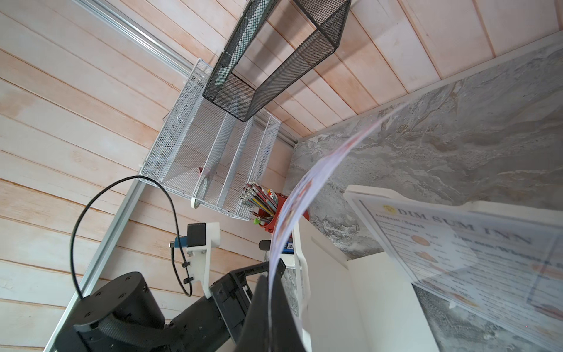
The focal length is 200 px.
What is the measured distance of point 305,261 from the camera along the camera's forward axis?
9.93 inches

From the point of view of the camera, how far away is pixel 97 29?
1.810ft

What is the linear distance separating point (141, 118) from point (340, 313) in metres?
0.67

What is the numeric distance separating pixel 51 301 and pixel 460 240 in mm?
766

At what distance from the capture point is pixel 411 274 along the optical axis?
0.29 metres

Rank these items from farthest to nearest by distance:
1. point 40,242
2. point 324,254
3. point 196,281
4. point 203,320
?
point 40,242 > point 324,254 > point 196,281 > point 203,320

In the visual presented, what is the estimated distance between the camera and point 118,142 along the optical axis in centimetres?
55.5

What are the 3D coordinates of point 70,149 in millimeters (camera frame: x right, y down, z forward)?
(-511, -57, 502)

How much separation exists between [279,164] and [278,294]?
2.386ft

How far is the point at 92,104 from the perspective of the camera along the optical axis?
53.4cm

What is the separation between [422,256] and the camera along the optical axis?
0.733 ft

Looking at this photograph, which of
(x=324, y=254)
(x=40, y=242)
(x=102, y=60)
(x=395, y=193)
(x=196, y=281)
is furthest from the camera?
(x=102, y=60)

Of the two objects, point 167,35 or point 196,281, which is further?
point 167,35

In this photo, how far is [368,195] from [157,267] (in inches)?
24.00

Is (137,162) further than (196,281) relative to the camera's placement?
Yes

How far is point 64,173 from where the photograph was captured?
49.2 centimetres

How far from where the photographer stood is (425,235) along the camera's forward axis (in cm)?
19.1

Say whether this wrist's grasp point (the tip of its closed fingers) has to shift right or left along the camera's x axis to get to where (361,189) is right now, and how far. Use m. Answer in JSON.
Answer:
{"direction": "right", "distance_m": 0.095}

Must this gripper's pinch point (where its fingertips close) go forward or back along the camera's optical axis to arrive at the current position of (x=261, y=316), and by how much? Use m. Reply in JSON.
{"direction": "back", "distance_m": 0.030}

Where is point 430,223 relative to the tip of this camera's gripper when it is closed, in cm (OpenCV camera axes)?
(13.6, -1.1, 7.8)

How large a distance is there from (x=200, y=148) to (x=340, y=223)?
1.581ft

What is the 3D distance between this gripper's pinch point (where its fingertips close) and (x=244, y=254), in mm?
663

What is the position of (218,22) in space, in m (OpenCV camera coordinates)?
(-0.130, -0.357, 0.497)

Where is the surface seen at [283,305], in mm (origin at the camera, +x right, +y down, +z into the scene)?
(5, 44, 71)

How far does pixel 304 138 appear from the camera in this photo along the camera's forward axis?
30.82 inches

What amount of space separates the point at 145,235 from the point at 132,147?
9.49 inches

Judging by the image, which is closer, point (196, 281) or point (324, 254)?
point (196, 281)
